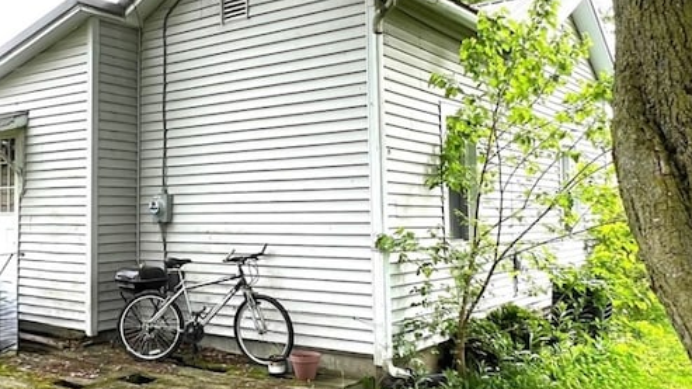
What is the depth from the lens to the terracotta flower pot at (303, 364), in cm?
575.0
